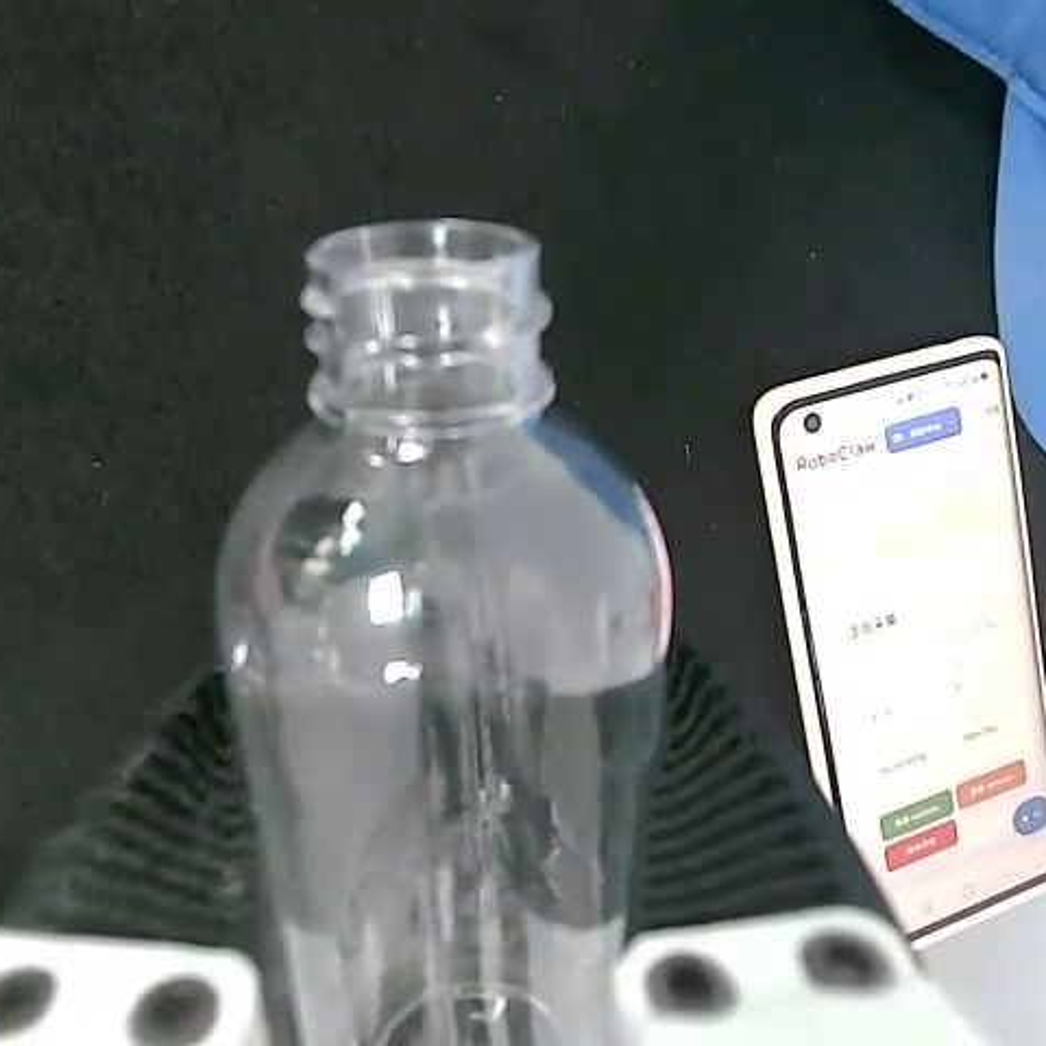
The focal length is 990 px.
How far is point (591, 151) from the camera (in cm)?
22.7
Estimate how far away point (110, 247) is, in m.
0.202
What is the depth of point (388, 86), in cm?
21.3
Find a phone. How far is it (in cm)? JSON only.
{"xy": [888, 458], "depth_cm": 25.5}
